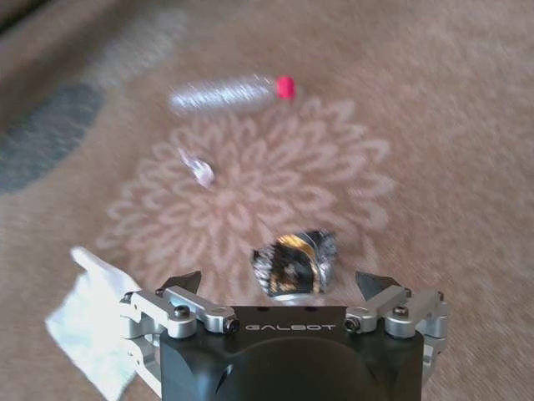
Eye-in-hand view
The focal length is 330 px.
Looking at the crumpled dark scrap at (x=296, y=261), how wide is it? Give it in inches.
~3.3 in

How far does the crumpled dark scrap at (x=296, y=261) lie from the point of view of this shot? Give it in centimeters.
~33.3 cm

